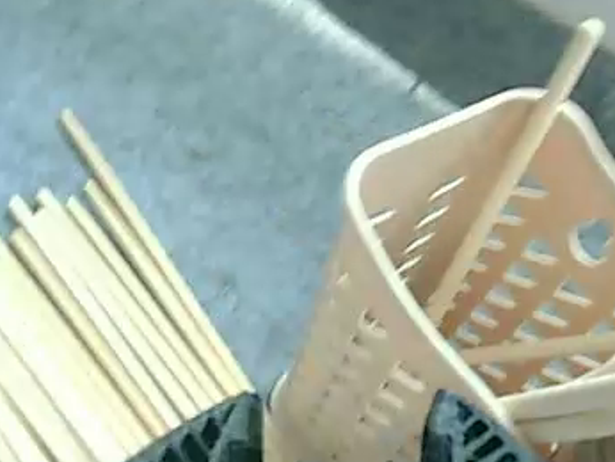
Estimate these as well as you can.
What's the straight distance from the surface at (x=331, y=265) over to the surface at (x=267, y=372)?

Approximately 12.2 cm.

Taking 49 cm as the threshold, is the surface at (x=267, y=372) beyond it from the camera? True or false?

false

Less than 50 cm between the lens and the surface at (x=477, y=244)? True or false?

true

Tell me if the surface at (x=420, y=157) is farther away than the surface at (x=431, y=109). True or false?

false

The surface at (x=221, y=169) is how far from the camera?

Approximately 37.3 cm.

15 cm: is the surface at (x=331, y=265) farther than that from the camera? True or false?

true

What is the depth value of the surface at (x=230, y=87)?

Close to 40.0 cm.

